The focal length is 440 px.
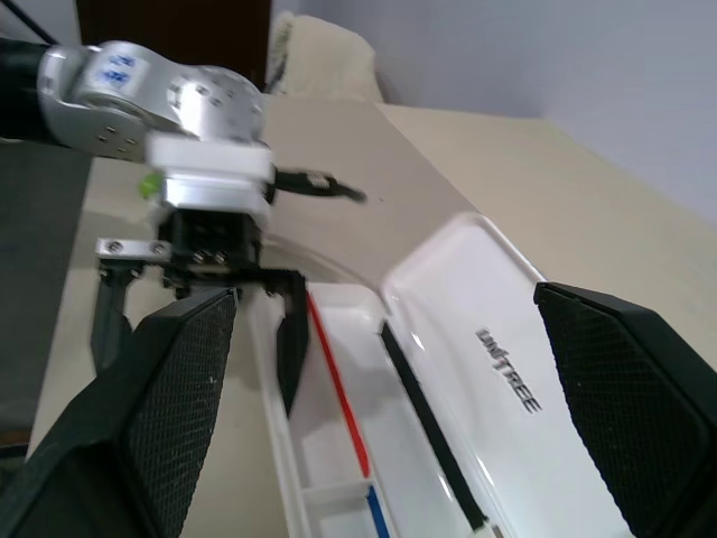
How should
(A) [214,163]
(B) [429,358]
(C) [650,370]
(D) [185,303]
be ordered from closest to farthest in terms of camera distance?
(C) [650,370] → (D) [185,303] → (A) [214,163] → (B) [429,358]

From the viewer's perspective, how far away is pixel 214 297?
9.4 cm

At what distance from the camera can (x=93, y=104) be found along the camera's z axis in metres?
0.23

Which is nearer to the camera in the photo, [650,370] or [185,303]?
[650,370]

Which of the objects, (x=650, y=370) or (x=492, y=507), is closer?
(x=650, y=370)

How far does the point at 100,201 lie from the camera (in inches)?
14.30

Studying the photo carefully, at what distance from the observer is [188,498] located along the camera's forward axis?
7.3cm

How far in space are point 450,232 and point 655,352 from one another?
0.718 feet

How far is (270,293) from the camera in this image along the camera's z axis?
0.771 feet

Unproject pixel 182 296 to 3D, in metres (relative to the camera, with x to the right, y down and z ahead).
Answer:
(-0.086, 0.014, 0.224)

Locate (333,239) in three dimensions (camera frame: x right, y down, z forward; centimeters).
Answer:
(-1.6, -2.6, 39.3)

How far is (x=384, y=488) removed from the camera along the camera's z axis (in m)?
0.22

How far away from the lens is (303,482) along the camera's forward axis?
0.22 m

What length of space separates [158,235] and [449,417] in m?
0.18

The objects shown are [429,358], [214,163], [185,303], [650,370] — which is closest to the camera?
[650,370]

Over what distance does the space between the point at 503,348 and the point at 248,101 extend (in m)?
0.20

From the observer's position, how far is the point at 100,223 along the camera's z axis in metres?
0.34

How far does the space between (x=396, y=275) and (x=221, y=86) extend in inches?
6.19

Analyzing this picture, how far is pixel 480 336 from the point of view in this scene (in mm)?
247

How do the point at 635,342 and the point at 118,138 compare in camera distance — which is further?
the point at 118,138

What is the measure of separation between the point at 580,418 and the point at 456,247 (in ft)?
0.65

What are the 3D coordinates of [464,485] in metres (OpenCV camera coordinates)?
(0.059, 0.113, 0.228)

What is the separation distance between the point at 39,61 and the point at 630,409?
0.30 meters
